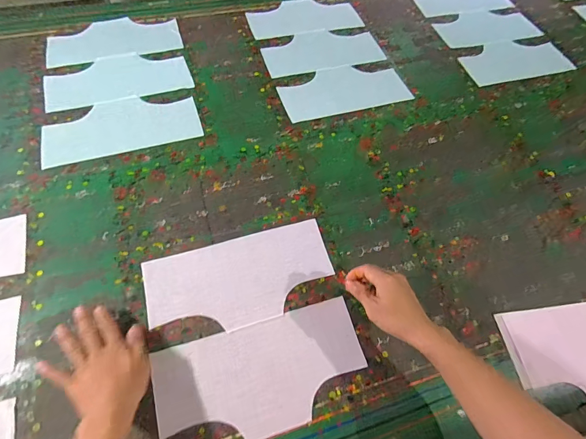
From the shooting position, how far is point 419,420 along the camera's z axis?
1.651ft

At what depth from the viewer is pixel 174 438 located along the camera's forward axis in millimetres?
470

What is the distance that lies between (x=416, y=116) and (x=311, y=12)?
0.45m

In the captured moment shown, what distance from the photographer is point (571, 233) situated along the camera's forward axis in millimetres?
668

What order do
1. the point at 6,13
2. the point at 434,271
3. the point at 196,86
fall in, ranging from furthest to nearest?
the point at 6,13 > the point at 196,86 > the point at 434,271

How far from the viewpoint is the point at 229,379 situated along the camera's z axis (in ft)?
1.66

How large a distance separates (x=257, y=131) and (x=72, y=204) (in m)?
0.38

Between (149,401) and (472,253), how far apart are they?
1.915ft

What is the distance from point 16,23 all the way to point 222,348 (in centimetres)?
97.6

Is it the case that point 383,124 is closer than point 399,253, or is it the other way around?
point 399,253

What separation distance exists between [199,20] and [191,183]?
21.20 inches

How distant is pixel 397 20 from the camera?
980mm

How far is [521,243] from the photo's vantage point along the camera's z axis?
66.0cm

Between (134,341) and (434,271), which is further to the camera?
(434,271)

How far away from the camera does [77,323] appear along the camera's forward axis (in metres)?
0.50

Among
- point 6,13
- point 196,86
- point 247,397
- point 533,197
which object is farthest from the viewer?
point 6,13

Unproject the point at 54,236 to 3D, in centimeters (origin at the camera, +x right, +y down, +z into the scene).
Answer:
(-41.5, 3.0, 60.7)

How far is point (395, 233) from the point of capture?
648 mm

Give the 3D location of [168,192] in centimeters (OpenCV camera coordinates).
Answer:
(-23.6, -5.1, 66.1)

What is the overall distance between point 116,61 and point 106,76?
0.180 feet

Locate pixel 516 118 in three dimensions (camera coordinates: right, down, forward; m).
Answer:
(0.522, -0.235, 0.814)

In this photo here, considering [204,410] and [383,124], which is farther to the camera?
[383,124]

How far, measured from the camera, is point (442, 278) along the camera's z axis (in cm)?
61.2
